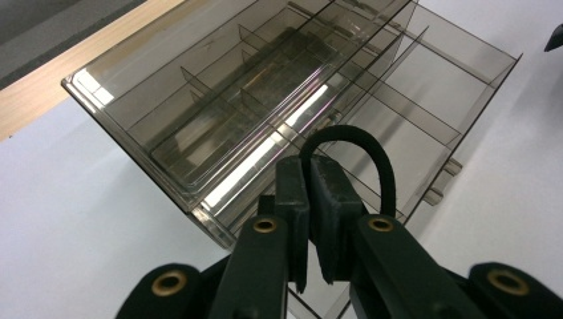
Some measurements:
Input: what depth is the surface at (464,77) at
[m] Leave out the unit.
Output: 0.312
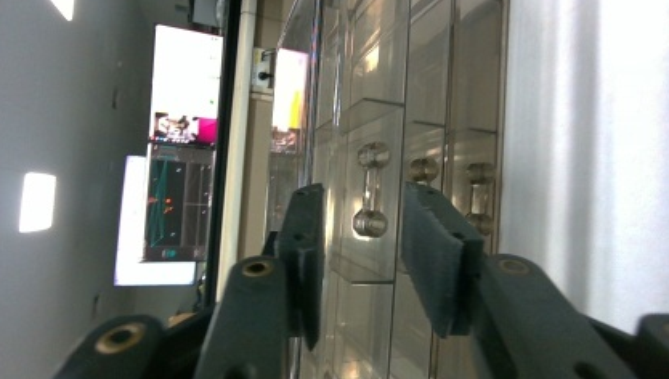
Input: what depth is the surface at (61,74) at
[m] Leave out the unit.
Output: 2.701
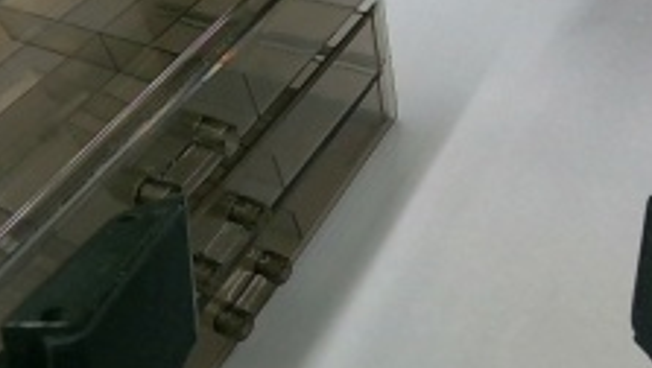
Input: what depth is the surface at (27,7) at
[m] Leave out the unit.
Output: 0.264
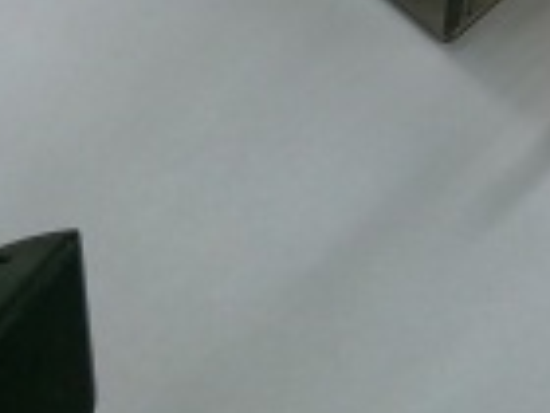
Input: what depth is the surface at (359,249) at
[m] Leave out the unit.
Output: 0.212
